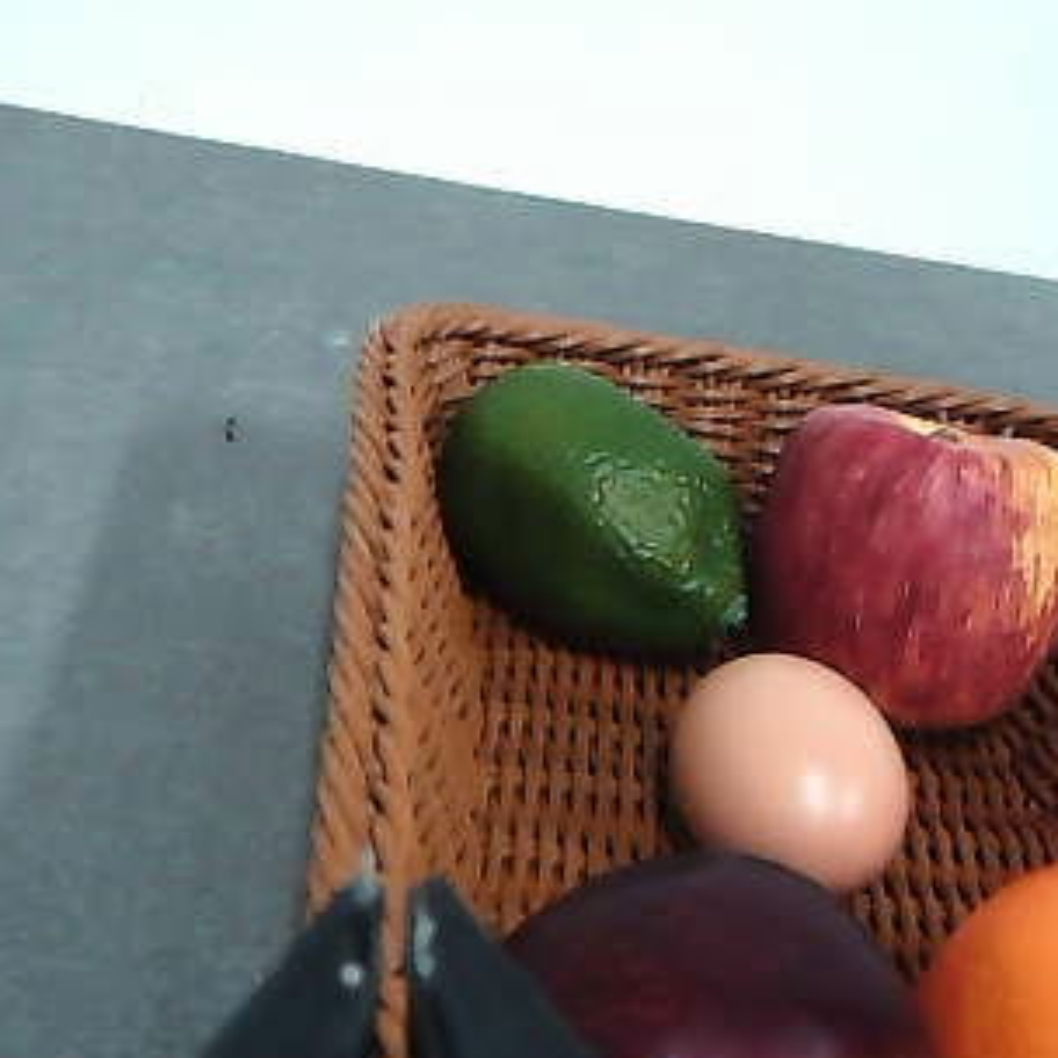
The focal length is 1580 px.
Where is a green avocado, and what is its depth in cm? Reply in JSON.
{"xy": [589, 509], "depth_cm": 35.7}
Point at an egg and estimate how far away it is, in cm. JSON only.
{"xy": [788, 763], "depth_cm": 29.4}
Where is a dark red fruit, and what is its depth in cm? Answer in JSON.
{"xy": [746, 1038], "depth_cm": 20.4}
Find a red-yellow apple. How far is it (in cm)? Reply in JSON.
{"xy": [924, 562], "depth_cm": 33.7}
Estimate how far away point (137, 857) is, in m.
0.312
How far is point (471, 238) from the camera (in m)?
0.670
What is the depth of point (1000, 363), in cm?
64.2
